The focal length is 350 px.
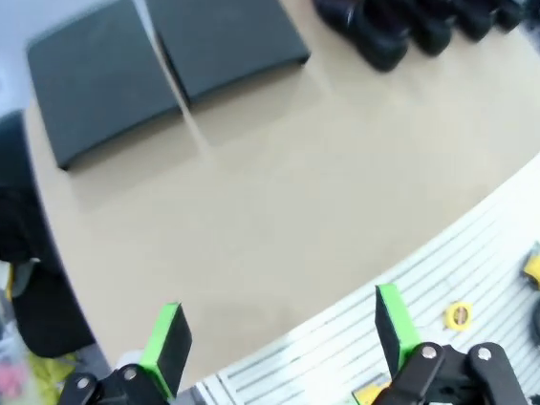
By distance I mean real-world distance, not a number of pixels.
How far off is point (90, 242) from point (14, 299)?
75.1 centimetres

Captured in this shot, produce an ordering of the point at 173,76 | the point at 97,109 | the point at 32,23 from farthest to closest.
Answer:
the point at 32,23 → the point at 173,76 → the point at 97,109

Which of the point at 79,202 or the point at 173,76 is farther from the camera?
the point at 173,76

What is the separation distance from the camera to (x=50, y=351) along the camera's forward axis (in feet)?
2.919

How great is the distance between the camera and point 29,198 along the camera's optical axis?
77.6cm

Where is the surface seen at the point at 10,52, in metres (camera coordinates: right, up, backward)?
(-1.641, 0.952, -1.615)

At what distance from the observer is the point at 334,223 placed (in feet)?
1.732

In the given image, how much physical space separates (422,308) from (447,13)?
0.597 meters

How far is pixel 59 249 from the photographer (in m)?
0.487

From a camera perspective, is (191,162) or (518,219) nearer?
(191,162)

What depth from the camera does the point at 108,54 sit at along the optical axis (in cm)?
48.0

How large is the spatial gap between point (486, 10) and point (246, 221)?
2.324 feet

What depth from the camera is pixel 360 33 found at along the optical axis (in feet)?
1.844

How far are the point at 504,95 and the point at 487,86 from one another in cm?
4.7

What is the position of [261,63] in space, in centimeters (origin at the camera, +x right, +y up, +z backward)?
(-1.4, 22.0, -52.3)

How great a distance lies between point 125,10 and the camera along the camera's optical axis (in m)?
0.487

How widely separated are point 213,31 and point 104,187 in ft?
1.011

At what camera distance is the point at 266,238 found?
1.688 feet

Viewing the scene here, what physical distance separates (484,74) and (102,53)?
0.762 m

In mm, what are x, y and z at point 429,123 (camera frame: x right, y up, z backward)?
(296, 147, -589)

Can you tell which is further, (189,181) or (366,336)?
(366,336)

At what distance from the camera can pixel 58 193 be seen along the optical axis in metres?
0.511

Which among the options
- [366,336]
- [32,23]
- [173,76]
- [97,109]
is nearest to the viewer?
[97,109]
